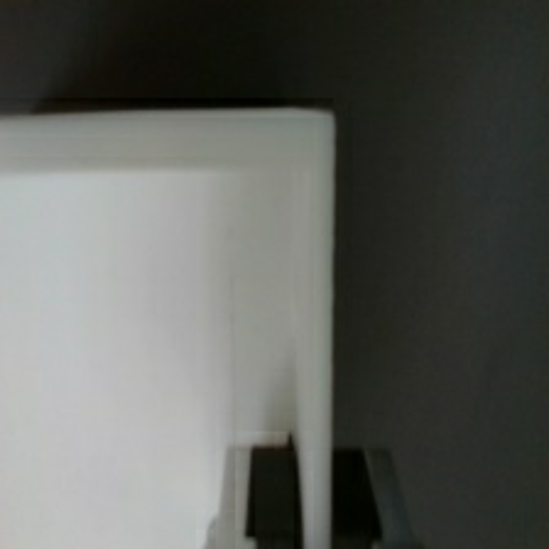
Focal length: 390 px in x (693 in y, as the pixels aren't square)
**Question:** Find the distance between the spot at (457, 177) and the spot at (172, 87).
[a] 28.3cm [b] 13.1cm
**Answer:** b

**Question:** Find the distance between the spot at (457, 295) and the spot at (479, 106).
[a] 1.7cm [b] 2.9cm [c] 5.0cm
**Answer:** c

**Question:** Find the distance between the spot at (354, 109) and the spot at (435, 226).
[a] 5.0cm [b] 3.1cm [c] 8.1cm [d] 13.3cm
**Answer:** a

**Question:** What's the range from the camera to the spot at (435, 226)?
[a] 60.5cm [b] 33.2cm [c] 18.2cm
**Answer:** c

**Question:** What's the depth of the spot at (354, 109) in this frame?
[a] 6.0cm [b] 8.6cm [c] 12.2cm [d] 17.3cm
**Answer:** d

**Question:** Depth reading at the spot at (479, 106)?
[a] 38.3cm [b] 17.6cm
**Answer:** b

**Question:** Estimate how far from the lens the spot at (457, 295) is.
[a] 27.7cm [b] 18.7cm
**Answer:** b

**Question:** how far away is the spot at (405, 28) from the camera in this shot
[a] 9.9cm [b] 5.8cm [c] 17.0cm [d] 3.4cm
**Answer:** c

